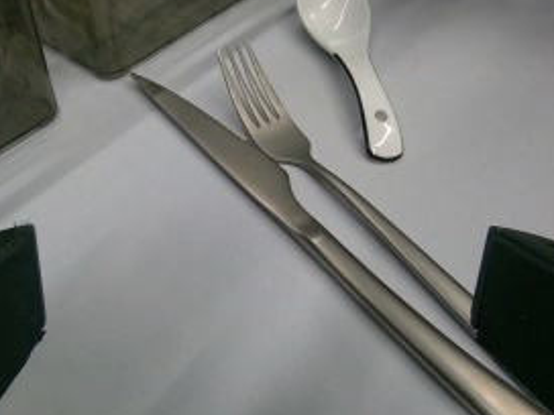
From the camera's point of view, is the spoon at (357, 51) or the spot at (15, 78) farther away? The spoon at (357, 51).
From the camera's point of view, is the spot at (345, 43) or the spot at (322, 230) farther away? The spot at (345, 43).
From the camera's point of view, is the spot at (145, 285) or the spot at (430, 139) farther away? The spot at (430, 139).
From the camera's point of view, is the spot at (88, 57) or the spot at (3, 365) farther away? The spot at (88, 57).
